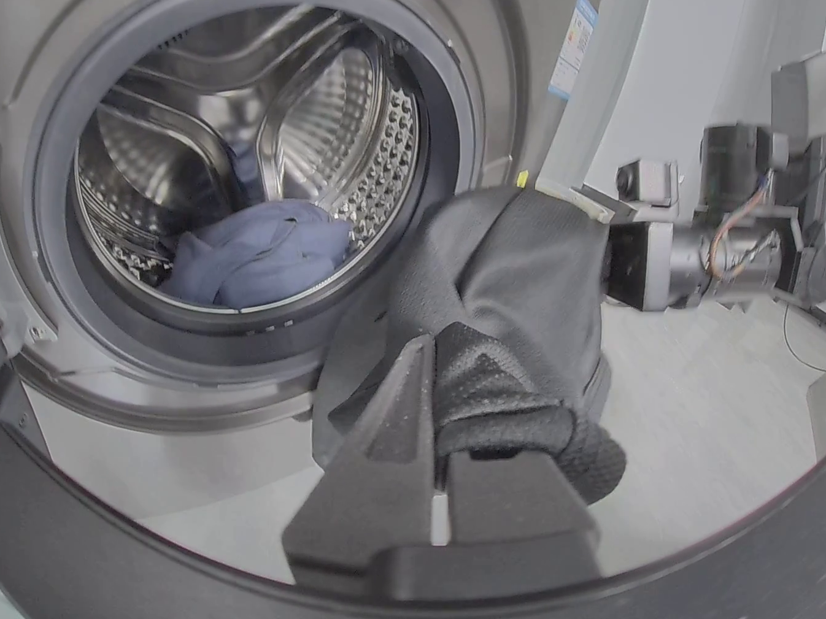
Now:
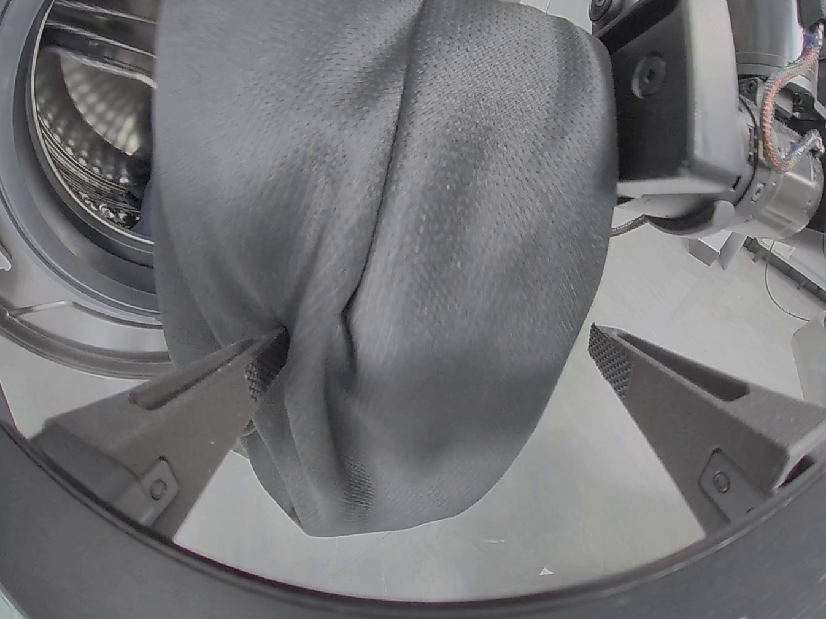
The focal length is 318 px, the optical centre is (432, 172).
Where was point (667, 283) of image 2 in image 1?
[686, 330]
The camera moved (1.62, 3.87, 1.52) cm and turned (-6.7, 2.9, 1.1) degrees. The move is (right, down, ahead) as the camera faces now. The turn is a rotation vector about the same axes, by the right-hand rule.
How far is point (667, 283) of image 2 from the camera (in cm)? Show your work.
Same point in image 1: (686, 330)
Lens distortion: too large to triangulate
Estimated depth: about 103.7 cm
